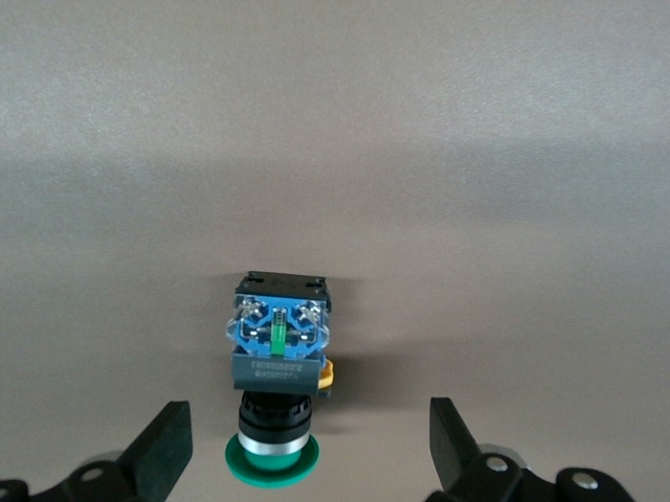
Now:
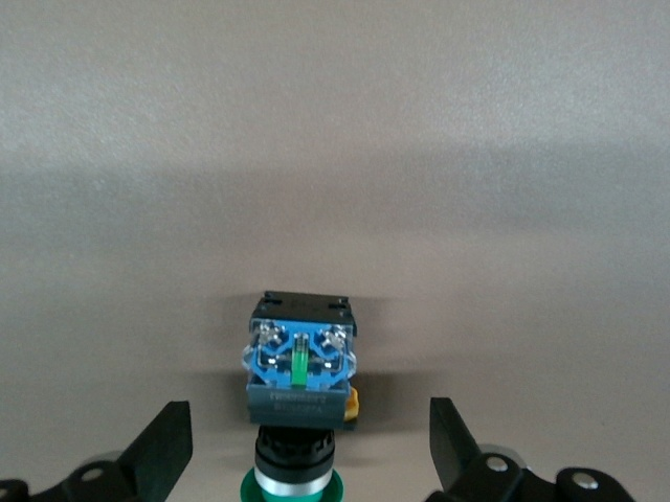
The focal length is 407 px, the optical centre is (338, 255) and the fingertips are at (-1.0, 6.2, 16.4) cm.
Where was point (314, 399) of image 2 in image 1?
[291, 367]
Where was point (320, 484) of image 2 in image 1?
[298, 445]
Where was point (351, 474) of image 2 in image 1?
[327, 440]
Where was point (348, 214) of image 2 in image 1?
[325, 202]
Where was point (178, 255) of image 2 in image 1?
[169, 237]
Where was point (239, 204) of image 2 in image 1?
[225, 191]
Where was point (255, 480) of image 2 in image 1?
[239, 442]
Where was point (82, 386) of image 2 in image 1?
[79, 359]
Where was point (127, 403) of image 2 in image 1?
[122, 375]
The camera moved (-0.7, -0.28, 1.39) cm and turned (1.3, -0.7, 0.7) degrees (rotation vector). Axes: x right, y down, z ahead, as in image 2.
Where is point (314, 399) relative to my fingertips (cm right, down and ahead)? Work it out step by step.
In image 1: (291, 367)
Lens distortion: small
Without the rotation = (291, 367) rotated by (-1.3, 0.7, -0.7) degrees = (297, 377)
Disparity in y = 377 - 399 = -22 px
Pixels from centre = 377 - 255 = 122 px
Depth = (focal length × move down - pixels from centre × move ahead) / disparity = (407 × (-0.28) - 122 × 1.39) / (-22) = (-113.96 - 169.58) / (-22) = -283.54 / (-22) = 12.9 cm
Right of the camera = (x - centre x) × depth / focal length = (314 - 338) × 12.9 / 407 = -0.8 cm
Down from the camera = (y - centre y) × depth / focal length = (399 - 255) × 12.9 / 407 = 4.6 cm
From the fingertips = (right, down, depth) - fingertips = (-0.8, 4.6, 12.9) - (-1.0, 6.2, 16.4) = (0.2, -1.6, -3.5) cm
Between the fingers? no
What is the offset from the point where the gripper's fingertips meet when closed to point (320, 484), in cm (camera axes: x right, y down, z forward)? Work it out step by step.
In image 1: (298, 445)
Lens distortion: small
Without the rotation = (298, 445) rotated by (-1.3, 0.7, -0.7) degrees = (305, 457)
Disparity in y = 457 - 484 = -27 px
Pixels from centre = 457 - 255 = 202 px
Depth = (focal length × move down - pixels from centre × move ahead) / disparity = (407 × (-0.28) - 202 × 1.39) / (-27) = (-113.96 - 280.78) / (-27) = -394.74 / (-27) = 14.6 cm
Right of the camera = (x - centre x) × depth / focal length = (320 - 338) × 14.6 / 407 = -0.6 cm
Down from the camera = (y - centre y) × depth / focal length = (484 - 255) × 14.6 / 407 = 8.2 cm
From the fingertips = (right, down, depth) - fingertips = (-0.6, 8.2, 14.6) - (-1.0, 6.2, 16.4) = (0.4, 2.0, -1.8) cm
Between the fingers? no
